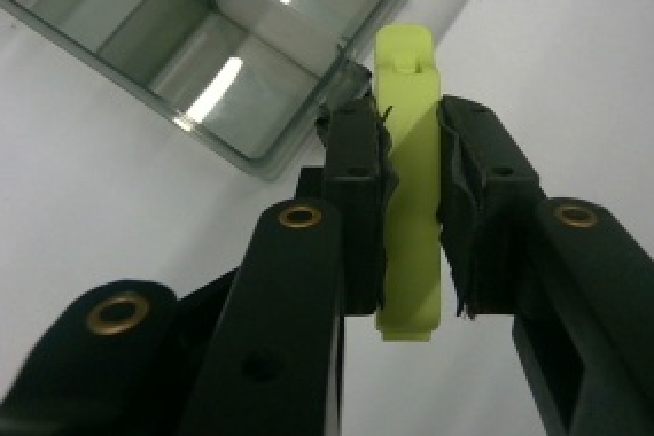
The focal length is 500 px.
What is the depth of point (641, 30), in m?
0.222
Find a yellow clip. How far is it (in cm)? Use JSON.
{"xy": [405, 86], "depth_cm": 9.3}
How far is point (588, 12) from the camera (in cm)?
22.2
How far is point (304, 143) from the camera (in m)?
0.198
